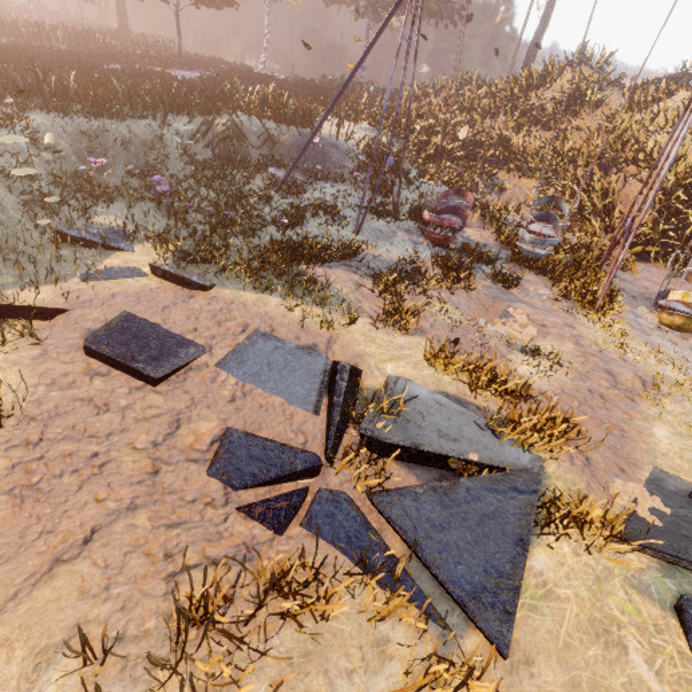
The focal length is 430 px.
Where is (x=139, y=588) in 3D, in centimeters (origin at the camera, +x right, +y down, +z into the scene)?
(-159, 187, 321)

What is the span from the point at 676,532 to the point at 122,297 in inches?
333

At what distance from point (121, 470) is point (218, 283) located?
451 centimetres

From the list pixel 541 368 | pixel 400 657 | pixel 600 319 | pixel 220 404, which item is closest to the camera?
pixel 400 657

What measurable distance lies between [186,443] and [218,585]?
78.6 inches

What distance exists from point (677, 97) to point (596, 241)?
917 cm

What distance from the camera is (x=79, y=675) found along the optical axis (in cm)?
270

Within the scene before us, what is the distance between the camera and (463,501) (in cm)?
422

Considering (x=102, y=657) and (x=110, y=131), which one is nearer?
(x=102, y=657)

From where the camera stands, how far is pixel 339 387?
19.0 feet

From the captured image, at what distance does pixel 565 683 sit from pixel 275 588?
2.53 m

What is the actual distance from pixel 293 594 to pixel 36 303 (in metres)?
6.22

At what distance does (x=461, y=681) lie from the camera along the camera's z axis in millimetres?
2911

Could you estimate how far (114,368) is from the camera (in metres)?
5.79

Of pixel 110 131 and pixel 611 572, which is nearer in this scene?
pixel 611 572

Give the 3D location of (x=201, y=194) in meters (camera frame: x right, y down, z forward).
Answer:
(-4.01, -4.16, 12.41)

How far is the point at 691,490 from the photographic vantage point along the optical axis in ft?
17.1

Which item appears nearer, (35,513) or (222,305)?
(35,513)

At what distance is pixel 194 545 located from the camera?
373cm

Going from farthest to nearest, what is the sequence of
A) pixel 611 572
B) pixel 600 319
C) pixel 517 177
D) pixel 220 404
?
pixel 517 177 > pixel 600 319 > pixel 220 404 > pixel 611 572

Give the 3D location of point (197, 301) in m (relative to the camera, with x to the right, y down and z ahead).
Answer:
(-2.55, -0.73, 7.53)

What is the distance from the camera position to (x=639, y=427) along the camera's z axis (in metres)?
6.22

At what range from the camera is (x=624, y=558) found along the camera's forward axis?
430 cm
